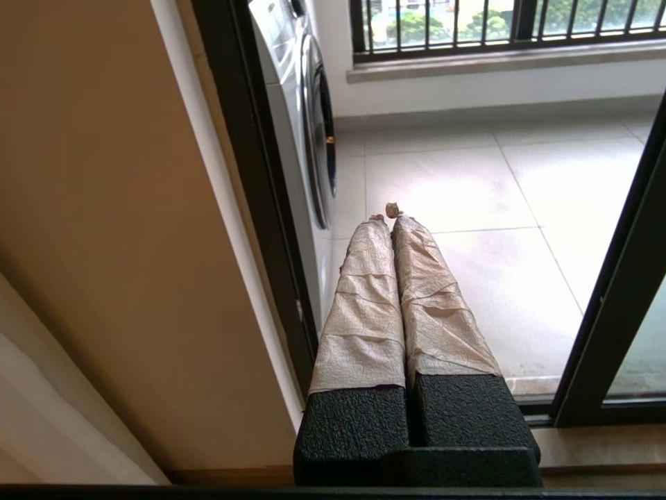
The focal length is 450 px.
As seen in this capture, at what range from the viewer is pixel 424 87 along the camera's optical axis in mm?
2126

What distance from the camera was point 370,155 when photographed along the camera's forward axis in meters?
2.038

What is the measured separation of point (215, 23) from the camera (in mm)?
464

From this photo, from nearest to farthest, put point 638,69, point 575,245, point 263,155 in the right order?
point 263,155 < point 575,245 < point 638,69

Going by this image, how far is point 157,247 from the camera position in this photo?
1.838 ft

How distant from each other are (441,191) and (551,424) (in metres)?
1.004

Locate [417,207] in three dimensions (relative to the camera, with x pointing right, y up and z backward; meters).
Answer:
(0.324, 0.162, -1.728)

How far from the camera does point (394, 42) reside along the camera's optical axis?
216.3cm

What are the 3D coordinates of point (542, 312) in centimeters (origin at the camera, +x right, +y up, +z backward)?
(61.7, -18.6, -129.5)

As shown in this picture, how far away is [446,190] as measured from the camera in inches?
70.30

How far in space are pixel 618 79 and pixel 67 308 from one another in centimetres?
244.3

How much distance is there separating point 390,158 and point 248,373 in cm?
146.0

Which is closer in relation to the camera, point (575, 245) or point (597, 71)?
point (575, 245)

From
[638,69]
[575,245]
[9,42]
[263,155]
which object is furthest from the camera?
[638,69]

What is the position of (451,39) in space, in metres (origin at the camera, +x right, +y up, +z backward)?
(0.577, 1.019, -2.166)

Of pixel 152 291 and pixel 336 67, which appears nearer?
pixel 152 291

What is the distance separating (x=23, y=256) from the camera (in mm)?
582

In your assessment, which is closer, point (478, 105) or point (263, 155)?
point (263, 155)

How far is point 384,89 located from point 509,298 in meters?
1.249

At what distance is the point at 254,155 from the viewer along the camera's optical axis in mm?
567

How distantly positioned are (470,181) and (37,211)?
5.202 ft

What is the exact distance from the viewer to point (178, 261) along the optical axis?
1.884ft

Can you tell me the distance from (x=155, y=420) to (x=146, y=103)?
647 millimetres
